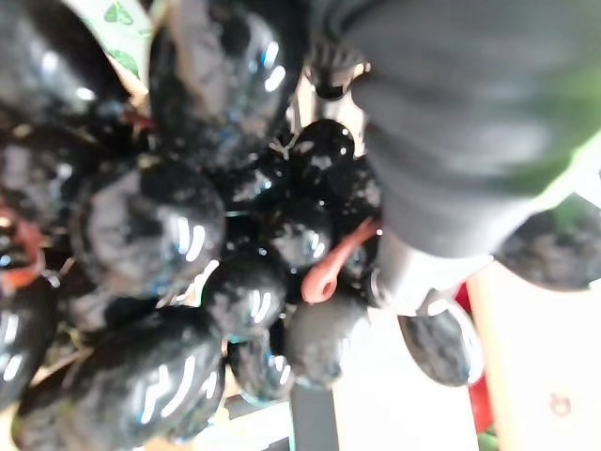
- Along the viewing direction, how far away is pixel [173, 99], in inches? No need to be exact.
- 2 inches, roughly.
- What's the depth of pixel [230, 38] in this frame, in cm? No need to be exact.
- Looks like 4 centimetres.
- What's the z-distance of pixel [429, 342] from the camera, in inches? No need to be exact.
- Somewhere near 3 inches.
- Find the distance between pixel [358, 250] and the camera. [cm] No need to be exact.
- It's 8 centimetres away.
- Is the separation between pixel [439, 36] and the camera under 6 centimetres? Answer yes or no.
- yes
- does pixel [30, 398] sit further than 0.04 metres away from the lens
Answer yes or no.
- yes
